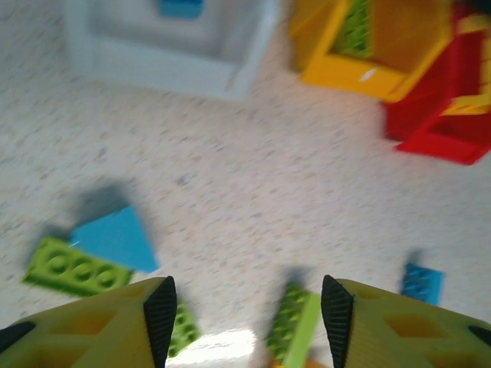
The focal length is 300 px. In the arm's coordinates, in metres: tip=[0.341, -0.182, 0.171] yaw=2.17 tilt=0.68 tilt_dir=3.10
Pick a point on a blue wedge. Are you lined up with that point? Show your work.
Blue wedge: pixel (115, 237)
Spot straight below the gripper: (163, 237)
Offset right in the image ~ -0.035 m
Offset up in the image ~ 0.005 m
Image right, in the arm's axes = (cos(yaw), sin(yaw)) = (cos(2.17), sin(2.17)) = (-0.564, 0.826)
Image up, in the arm's axes = (-sin(yaw), cos(yaw)) = (-0.826, -0.564)
Move = offset right * image right + offset up * image up = -0.035 * (-0.564, 0.826) + 0.005 * (-0.826, -0.564) = (0.016, -0.032) m
Target = tip + move = (0.341, -0.182) + (0.016, -0.032) = (0.357, -0.214) m
Distance to move = sqrt(0.016**2 + (-0.032)**2) = 0.036 m
Lined up (within 0.02 m)? 0.036 >= 0.02, so no
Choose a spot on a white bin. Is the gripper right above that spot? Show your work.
White bin: pixel (169, 61)
Spot straight below the gripper: (163, 237)
Offset right in the image ~ -0.006 m (measured parallel to the ground, though from here the point appears right of the landing spot)
Offset up in the image ~ 0.121 m
Image right, in the arm's axes = (cos(yaw), sin(yaw)) = (cos(2.17), sin(2.17)) = (-0.564, 0.826)
Image up, in the arm's axes = (-sin(yaw), cos(yaw)) = (-0.826, -0.564)
Move = offset right * image right + offset up * image up = -0.006 * (-0.564, 0.826) + 0.121 * (-0.826, -0.564) = (-0.097, -0.073) m
Target = tip + move = (0.341, -0.182) + (-0.097, -0.073) = (0.244, -0.255) m
Distance to move = sqrt((-0.097)**2 + (-0.073)**2) = 0.121 m
Lined up (within 0.02 m)? 0.121 >= 0.02, so no
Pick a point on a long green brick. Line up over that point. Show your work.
Long green brick: pixel (74, 268)
Spot straight below the gripper: (163, 237)
Offset right in the image ~ -0.060 m
Offset up in the image ~ -0.017 m
Image right, in the arm's axes = (cos(yaw), sin(yaw)) = (cos(2.17), sin(2.17)) = (-0.564, 0.826)
Image up, in the arm's axes = (-sin(yaw), cos(yaw)) = (-0.826, -0.564)
Move = offset right * image right + offset up * image up = -0.060 * (-0.564, 0.826) + (-0.017) * (-0.826, -0.564) = (0.048, -0.040) m
Target = tip + move = (0.341, -0.182) + (0.048, -0.040) = (0.389, -0.222) m
Distance to move = sqrt(0.048**2 + (-0.040)**2) = 0.062 m
Lined up to begin with (within 0.02 m)? 0.062 >= 0.02, so no
